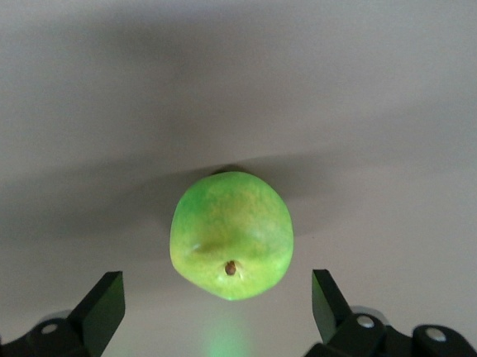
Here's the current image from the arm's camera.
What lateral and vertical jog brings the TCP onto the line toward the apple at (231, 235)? Right by 0.007 m and up by 0.015 m.
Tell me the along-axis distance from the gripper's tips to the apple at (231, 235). About 0.018 m.
